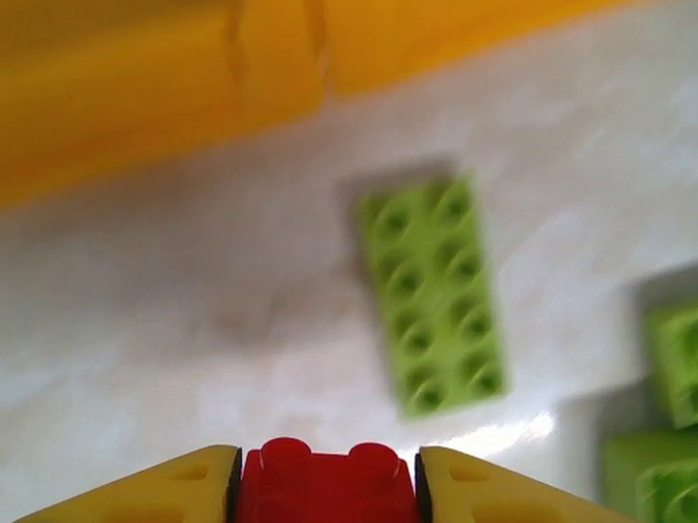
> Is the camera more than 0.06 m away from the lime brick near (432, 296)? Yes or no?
Yes
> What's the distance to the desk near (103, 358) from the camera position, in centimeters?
14.5 cm, roughly.
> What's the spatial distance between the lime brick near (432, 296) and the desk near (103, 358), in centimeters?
Around 9.3 cm, point to point.
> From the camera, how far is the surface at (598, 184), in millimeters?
About 158 mm.
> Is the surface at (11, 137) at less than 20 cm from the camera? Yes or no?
Yes
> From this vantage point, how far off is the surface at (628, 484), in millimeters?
I'd estimate 155 mm.
